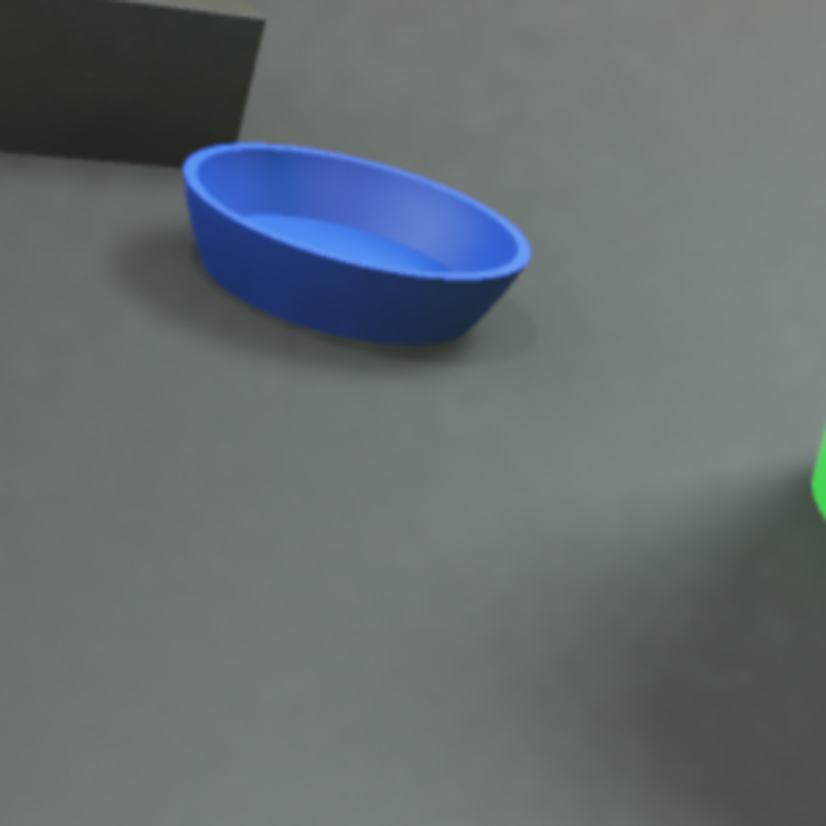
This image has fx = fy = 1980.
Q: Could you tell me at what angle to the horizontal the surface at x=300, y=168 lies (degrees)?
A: 72
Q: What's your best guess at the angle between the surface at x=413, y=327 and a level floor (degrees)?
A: 63
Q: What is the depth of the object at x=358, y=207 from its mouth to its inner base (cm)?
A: 1.2
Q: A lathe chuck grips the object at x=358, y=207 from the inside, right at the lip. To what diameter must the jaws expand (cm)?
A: 6.2
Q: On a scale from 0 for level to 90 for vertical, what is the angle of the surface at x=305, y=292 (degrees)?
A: 66
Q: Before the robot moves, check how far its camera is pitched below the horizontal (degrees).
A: 22
